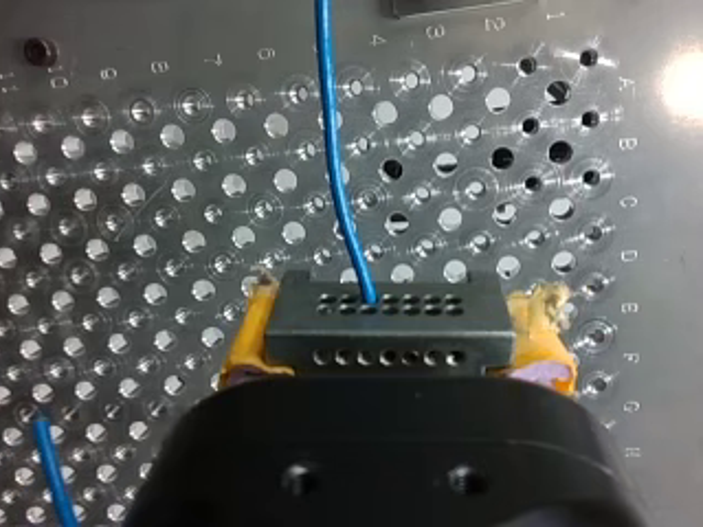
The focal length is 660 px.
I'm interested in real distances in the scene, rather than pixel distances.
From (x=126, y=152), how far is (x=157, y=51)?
4.0cm

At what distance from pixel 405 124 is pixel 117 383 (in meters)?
0.16

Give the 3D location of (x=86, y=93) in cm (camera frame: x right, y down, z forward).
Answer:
(-9.9, -6.4, 25.7)

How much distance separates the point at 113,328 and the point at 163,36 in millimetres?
117

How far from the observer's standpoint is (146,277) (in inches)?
10.67

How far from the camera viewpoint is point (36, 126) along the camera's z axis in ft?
0.86

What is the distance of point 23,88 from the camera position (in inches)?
10.26

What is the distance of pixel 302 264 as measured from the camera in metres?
0.27

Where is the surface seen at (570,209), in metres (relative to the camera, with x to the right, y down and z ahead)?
(0.085, -0.021, 0.254)

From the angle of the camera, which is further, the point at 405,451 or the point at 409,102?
the point at 409,102

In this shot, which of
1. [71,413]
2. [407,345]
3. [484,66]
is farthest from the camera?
[71,413]

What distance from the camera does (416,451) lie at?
76 mm

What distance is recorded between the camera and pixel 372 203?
0.26 metres

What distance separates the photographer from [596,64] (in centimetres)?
23.9

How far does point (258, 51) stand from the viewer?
24.5 cm

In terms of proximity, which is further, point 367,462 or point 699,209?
point 699,209

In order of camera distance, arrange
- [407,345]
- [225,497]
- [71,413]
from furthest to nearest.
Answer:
[71,413] > [407,345] > [225,497]

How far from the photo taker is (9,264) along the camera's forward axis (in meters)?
0.28

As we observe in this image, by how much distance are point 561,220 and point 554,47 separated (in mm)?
64

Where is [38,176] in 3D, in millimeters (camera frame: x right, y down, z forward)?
(-122, -34, 268)

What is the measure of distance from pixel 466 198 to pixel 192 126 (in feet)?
0.35

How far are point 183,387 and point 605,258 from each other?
0.18m
